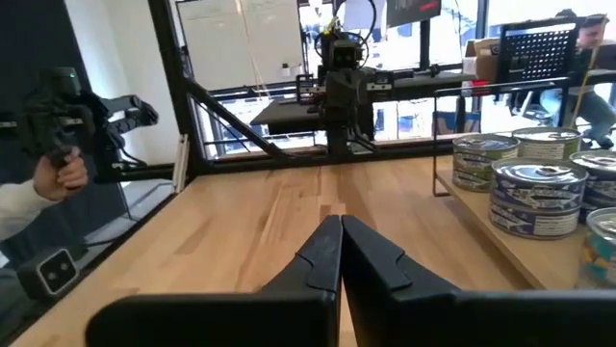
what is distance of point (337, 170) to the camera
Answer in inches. about 28.7 inches
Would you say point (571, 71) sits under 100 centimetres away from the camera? nope
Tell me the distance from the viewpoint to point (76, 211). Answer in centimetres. about 218.9 centimetres
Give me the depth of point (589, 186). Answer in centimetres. about 32.9 centimetres
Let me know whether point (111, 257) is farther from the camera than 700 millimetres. nope
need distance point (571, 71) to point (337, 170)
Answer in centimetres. about 223.2 centimetres
